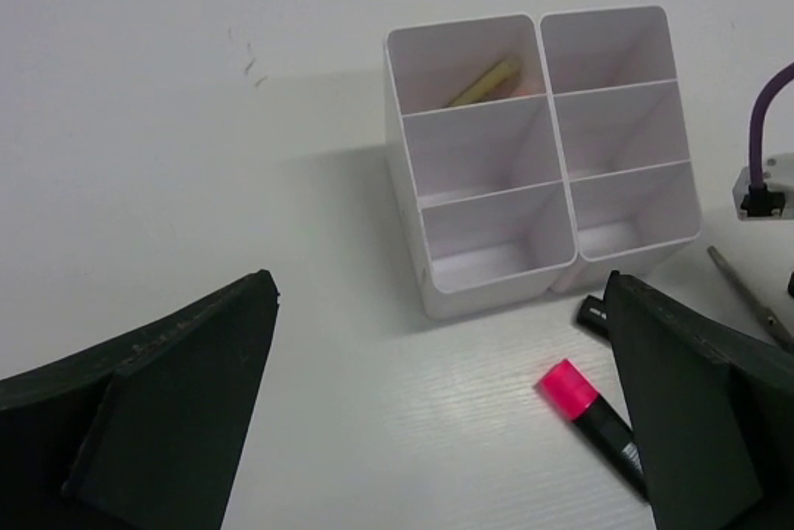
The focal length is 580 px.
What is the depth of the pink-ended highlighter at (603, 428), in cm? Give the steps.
Actual span ≈ 2.5 cm
Edge pixels: (590, 441), (618, 416)
Apparent span = √((618 − 590)² + (441 − 416)²) = 38 px
Distance from the camera = focal length × actual span ÷ apparent span = 580 × 2.5 ÷ 38 = 38.2 cm
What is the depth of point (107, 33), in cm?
46.0
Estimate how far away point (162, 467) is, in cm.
9.4
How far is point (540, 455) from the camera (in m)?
0.373
